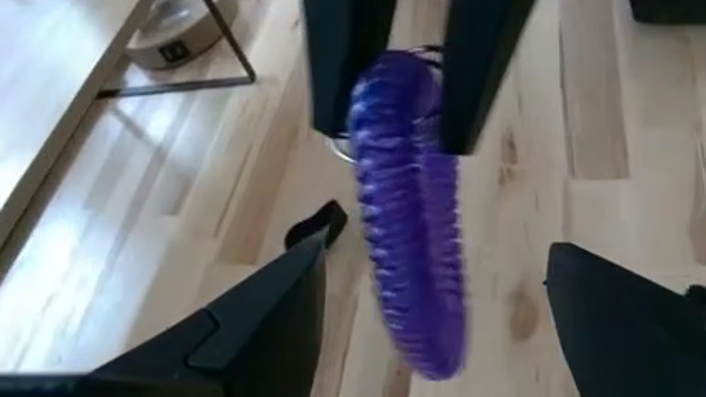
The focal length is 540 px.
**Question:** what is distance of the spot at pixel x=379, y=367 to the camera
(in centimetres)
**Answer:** Its depth is about 34 cm.

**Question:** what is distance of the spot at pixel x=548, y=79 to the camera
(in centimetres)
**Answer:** Its depth is about 43 cm.

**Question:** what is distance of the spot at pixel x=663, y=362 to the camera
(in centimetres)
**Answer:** Its depth is about 7 cm.

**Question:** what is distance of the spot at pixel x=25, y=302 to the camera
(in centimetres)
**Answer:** Its depth is about 48 cm.

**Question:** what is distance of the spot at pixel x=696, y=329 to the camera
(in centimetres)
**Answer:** Its depth is about 7 cm.

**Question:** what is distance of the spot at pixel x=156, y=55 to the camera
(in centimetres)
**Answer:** Its depth is about 60 cm.

